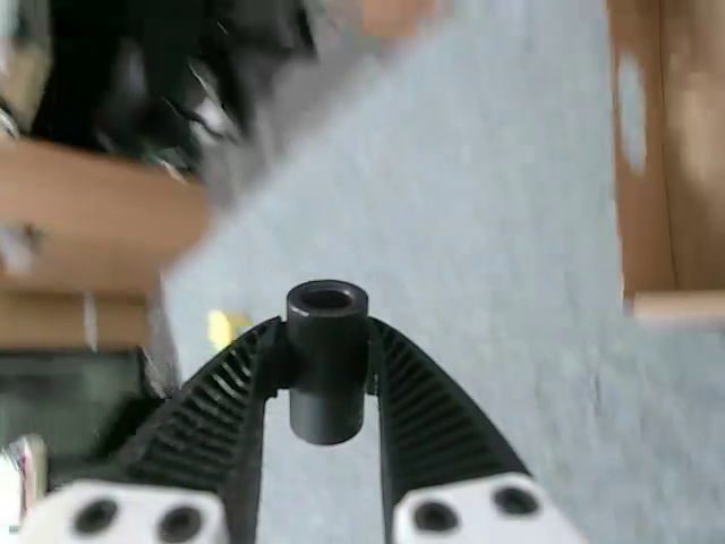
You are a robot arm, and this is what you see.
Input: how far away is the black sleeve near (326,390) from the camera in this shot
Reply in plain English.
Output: The distance between the lens and the black sleeve near (326,390) is 5.0 inches.
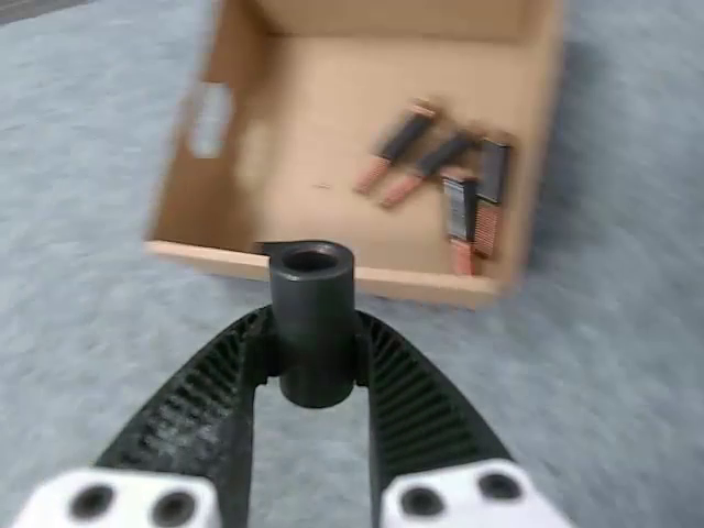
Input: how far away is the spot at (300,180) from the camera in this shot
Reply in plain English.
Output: The distance between the lens and the spot at (300,180) is 13.3 inches.
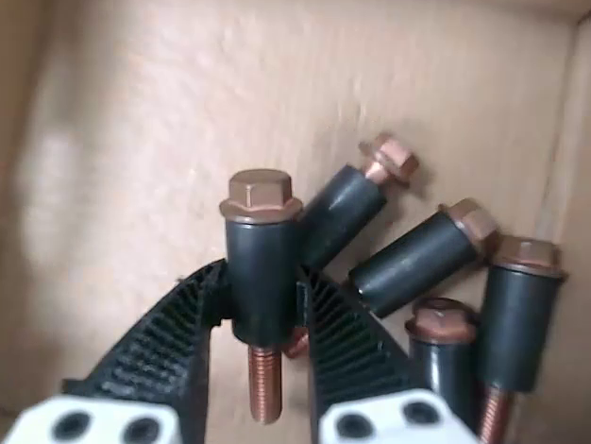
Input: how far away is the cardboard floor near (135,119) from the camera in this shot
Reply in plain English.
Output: The distance between the lens and the cardboard floor near (135,119) is 6.3 inches.
